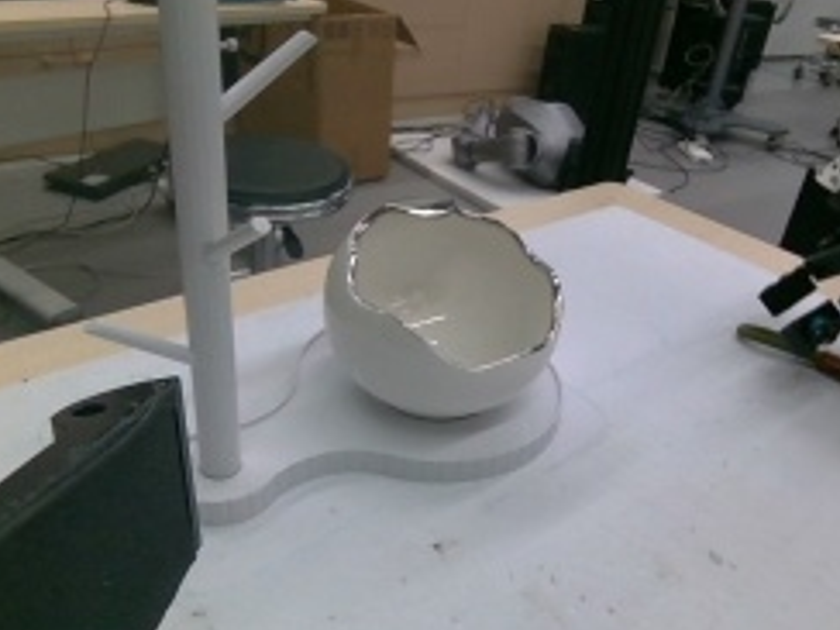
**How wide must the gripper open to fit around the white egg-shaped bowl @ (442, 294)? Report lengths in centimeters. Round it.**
13 centimeters

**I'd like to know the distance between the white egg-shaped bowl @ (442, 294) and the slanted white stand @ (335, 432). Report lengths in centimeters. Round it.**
11 centimeters

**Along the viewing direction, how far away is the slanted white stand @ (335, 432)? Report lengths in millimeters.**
417 millimeters

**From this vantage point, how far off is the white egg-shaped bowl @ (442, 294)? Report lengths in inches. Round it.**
19 inches

